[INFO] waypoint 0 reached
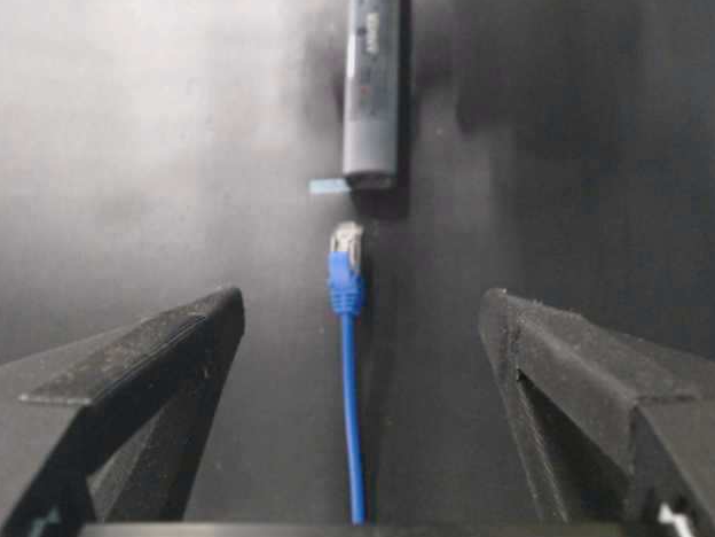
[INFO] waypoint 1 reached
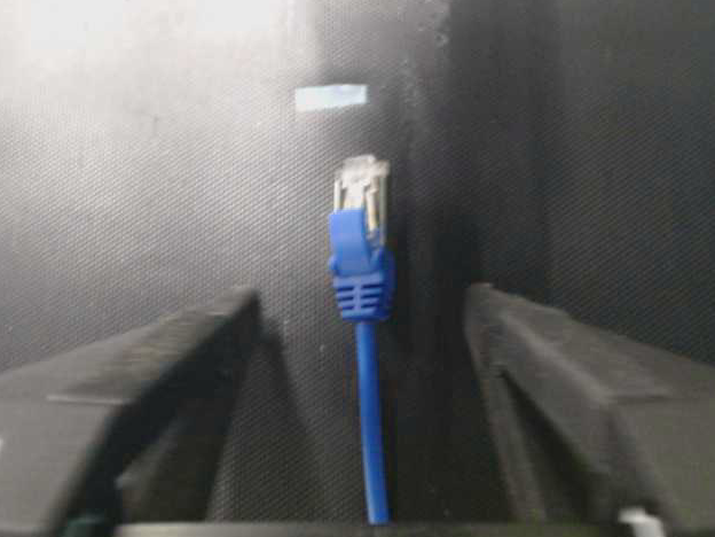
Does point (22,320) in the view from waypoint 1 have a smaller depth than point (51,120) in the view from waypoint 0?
Yep.

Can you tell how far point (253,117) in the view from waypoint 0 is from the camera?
32 cm.

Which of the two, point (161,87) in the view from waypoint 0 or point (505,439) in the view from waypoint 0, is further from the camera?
Point (161,87) in the view from waypoint 0.

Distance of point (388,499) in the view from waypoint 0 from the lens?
27 cm.

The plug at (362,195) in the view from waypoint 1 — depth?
16 cm.

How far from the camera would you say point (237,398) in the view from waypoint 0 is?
29 cm.

